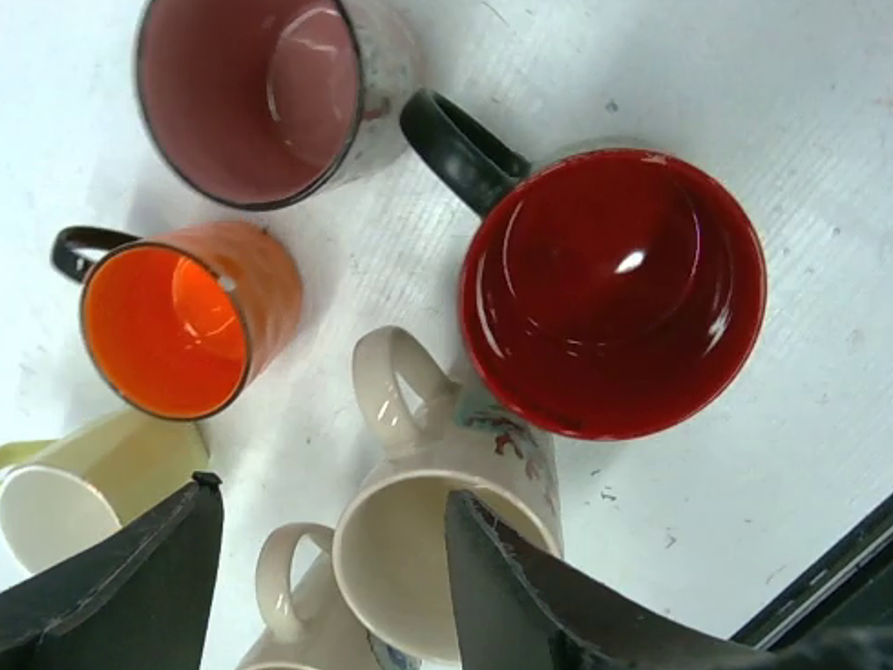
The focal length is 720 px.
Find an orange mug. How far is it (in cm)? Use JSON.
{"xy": [187, 309], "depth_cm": 41.3}
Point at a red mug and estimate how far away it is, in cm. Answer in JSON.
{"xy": [276, 77], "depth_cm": 34.8}
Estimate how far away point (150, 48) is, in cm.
25.5
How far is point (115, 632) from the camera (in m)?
0.089
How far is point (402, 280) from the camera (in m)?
0.381
